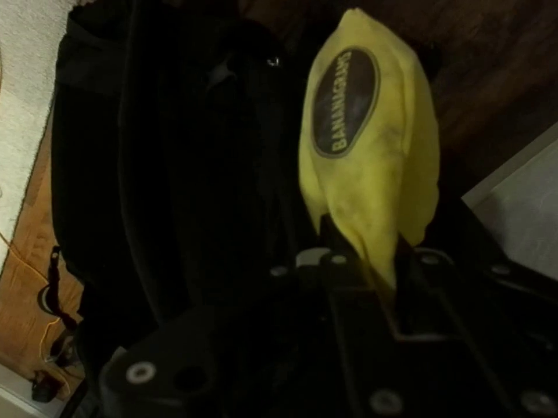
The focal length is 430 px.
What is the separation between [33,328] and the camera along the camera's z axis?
2488 millimetres

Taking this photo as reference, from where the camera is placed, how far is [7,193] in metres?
1.88

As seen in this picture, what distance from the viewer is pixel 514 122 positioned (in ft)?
1.17

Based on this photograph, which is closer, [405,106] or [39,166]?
[405,106]

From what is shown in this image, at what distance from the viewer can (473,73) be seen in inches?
13.55

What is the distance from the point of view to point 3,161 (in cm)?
177.8

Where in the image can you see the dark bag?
(199, 173)

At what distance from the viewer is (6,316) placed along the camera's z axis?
248.4cm

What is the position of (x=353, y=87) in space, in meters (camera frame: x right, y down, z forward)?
(0.029, -0.047, 0.164)

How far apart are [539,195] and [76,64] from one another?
408 mm

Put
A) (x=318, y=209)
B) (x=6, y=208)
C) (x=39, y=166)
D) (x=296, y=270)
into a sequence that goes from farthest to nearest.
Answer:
(x=6, y=208) > (x=39, y=166) > (x=318, y=209) > (x=296, y=270)

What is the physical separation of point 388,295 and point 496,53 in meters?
0.28

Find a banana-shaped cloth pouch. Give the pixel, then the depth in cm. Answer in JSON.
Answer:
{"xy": [373, 140], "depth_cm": 15.4}

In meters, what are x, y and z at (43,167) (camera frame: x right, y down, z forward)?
(-0.954, -0.168, 1.738)

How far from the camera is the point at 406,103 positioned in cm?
15.5

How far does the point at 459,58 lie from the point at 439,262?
0.27 metres

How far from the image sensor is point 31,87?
5.059ft

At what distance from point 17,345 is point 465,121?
3029 mm

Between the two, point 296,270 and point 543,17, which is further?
point 543,17
